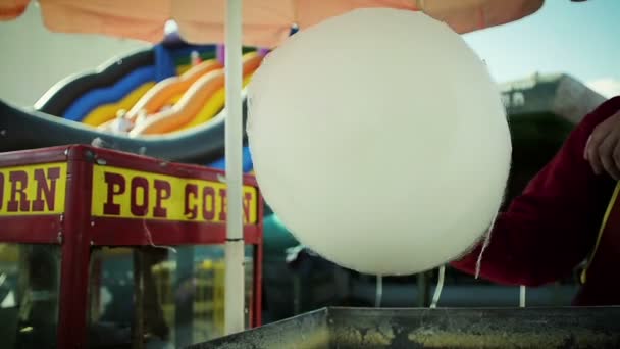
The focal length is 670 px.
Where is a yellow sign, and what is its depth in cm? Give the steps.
Position in the image: (164, 196)
Endpoints: (93, 190), (256, 206)
Size in the image = √((256 − 93)² + (206 − 190)²) = 164 px
Real size ≈ 36.6 cm
Depth = focal length × real size ÷ size in the image = 670 × 36.6 ÷ 164 = 149.5 cm
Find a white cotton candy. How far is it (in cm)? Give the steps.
Position in the image: (379, 140)
Endpoints: (292, 38), (469, 246)
Size in the image = √((469 − 292)² + (246 − 38)²) = 273 px
Real size ≈ 40.2 cm
Depth = focal length × real size ÷ size in the image = 670 × 40.2 ÷ 273 = 98.7 cm
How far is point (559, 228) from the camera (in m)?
1.300
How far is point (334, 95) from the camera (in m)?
0.979
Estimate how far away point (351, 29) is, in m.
0.999
